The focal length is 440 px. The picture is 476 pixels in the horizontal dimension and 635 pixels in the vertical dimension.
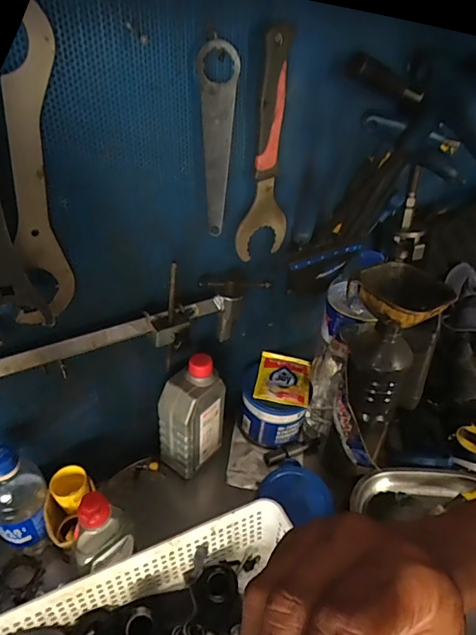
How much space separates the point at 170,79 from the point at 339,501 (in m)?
0.577

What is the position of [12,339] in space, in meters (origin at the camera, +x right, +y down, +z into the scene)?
(-0.225, 0.022, 0.443)

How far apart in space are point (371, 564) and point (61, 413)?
0.438 m

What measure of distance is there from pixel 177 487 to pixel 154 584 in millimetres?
152

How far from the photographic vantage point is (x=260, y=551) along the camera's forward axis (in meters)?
0.548

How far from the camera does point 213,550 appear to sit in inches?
20.41

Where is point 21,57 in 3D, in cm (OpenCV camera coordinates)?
(-16.4, -19.8, 33.8)

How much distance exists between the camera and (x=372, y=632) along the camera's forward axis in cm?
15.0

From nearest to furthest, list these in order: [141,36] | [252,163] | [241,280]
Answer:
[141,36] < [252,163] < [241,280]

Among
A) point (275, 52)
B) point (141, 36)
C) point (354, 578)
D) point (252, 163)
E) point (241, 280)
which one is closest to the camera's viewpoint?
point (354, 578)

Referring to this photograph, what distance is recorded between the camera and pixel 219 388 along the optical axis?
23.01 inches

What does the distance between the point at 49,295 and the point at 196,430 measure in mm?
254

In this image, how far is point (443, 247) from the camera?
777 mm

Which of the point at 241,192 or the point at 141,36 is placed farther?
the point at 241,192

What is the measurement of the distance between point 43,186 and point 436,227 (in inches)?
23.54

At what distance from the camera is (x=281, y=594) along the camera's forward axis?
0.169 meters

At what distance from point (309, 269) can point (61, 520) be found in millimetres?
438

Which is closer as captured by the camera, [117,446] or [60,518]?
[60,518]

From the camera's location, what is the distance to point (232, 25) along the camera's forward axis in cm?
42.1

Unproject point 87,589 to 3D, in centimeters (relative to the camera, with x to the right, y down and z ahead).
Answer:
(-15.4, 27.7, 45.3)

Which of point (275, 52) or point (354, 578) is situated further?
point (275, 52)

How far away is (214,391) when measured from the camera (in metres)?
0.580

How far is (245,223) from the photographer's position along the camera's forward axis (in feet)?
1.753
